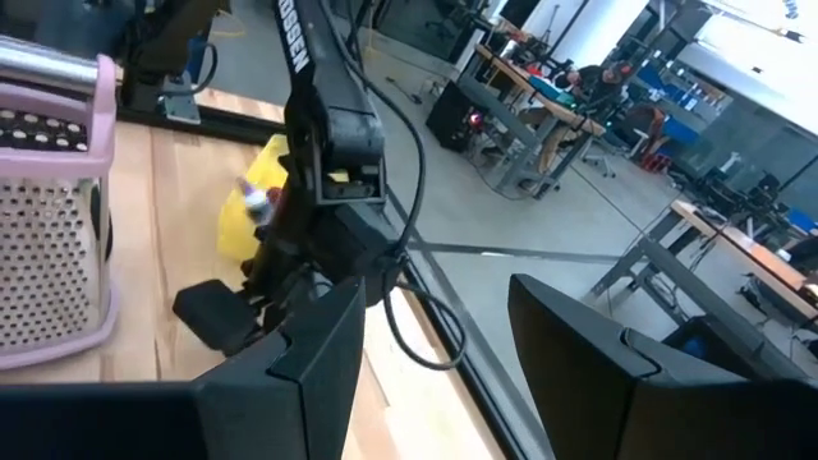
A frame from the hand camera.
Query: Where do I need to move, side to side and up and down, to be pointing at the grater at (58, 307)?
Result: left 29.0 cm, then down 12.1 cm
Query: How far should I advance the hand so its fingertips are level with the grater?
Result: 19.1 cm
